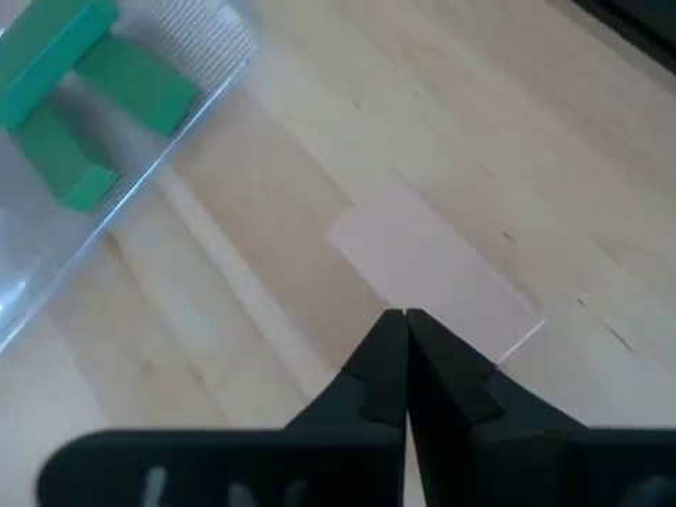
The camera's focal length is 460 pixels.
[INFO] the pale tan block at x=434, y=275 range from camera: 140 mm
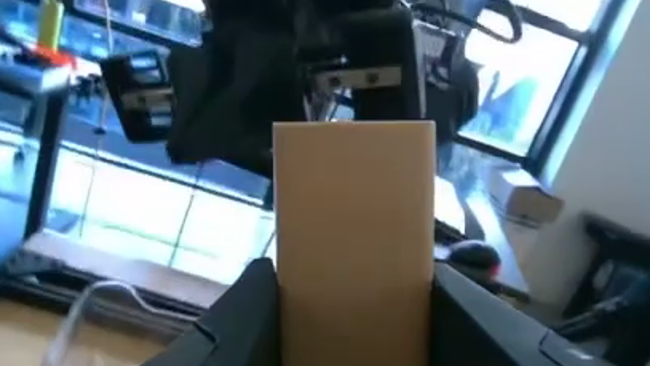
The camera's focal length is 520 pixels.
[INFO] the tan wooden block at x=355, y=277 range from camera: 91 mm
